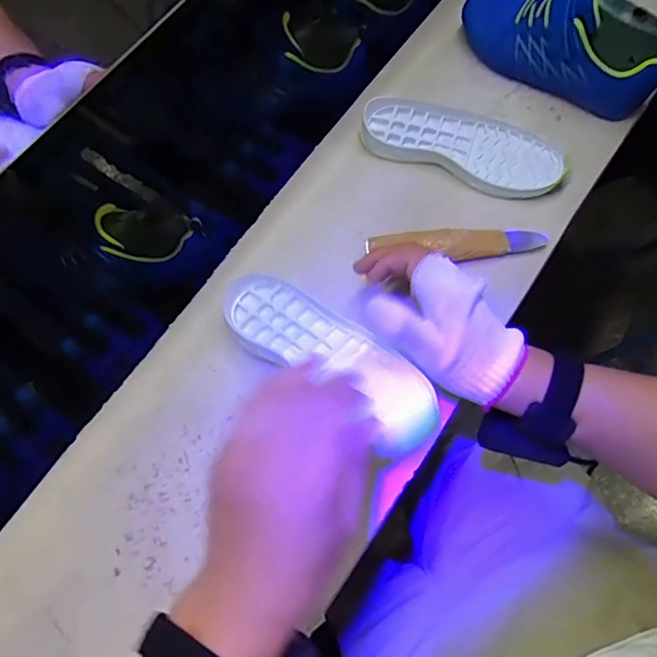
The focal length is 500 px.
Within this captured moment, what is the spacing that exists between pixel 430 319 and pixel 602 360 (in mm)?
956

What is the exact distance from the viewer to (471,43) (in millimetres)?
566

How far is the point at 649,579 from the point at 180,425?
447mm

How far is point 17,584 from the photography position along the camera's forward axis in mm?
403

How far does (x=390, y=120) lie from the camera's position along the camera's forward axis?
534 mm

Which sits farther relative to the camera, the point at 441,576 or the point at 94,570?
the point at 441,576

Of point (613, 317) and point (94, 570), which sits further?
point (613, 317)

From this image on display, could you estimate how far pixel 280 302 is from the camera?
46.3cm

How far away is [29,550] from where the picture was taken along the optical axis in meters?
0.41

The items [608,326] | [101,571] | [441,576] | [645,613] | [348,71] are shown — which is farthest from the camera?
[608,326]

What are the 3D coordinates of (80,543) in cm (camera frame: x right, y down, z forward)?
(-20.4, 17.7, 41.6)

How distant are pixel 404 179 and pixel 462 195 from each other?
6.1 cm

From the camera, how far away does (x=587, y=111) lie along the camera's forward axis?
20.70 inches

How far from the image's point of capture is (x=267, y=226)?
0.51 metres

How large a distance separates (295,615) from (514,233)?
37.3cm

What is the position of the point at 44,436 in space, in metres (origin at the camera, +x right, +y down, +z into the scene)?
(-0.293, 0.112, 0.522)

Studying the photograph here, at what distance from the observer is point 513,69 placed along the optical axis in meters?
0.55

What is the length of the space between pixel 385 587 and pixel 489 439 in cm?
23.0

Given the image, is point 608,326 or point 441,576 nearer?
point 441,576

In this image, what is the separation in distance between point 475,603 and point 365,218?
40.4cm

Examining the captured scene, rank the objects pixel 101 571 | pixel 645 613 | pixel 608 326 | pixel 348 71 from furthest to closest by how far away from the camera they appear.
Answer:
pixel 608 326
pixel 348 71
pixel 645 613
pixel 101 571

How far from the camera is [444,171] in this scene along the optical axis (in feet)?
1.68

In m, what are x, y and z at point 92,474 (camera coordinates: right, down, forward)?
(-0.203, 0.126, 0.436)
